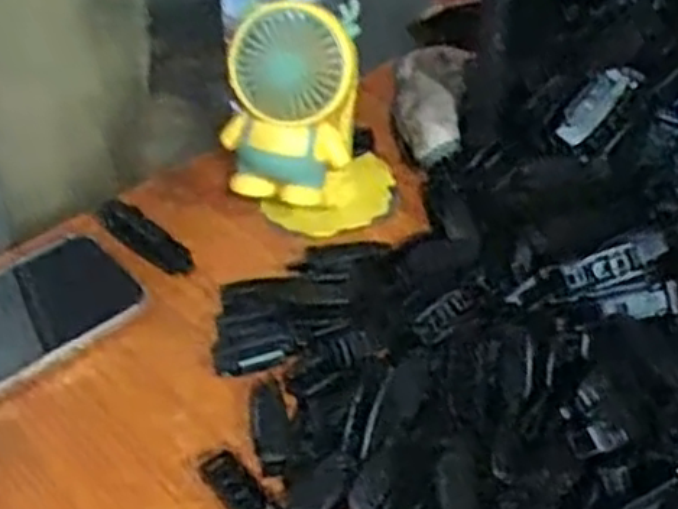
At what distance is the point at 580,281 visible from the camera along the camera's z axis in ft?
1.516

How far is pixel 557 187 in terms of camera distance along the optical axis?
1.679ft

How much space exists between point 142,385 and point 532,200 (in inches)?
9.09

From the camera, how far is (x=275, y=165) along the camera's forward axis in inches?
20.69

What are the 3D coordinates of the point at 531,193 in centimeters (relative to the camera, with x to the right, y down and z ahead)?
(10.5, -3.3, 51.9)

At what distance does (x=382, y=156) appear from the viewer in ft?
2.160

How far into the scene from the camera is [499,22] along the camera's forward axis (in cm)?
57.9

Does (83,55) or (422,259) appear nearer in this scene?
(422,259)

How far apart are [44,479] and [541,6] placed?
1.230ft

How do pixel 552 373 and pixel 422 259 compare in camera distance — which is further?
pixel 422 259

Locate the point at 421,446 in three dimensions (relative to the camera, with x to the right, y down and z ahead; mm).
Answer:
(38, 89, 445)

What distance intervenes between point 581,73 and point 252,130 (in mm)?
183

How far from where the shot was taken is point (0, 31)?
2.593 ft

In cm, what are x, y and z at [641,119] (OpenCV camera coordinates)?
(15.8, -7.1, 49.5)

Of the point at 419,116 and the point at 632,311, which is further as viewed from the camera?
the point at 419,116

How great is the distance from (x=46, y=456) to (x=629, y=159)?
33.1cm

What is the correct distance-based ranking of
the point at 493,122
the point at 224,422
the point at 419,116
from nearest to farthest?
the point at 224,422, the point at 493,122, the point at 419,116

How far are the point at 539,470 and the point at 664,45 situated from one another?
0.247 metres

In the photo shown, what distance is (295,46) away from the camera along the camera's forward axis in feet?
1.669

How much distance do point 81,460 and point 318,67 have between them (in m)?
0.232

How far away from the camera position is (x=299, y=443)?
18.06 inches

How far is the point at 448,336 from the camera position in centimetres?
48.2

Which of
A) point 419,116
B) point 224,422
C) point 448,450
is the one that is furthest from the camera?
point 419,116
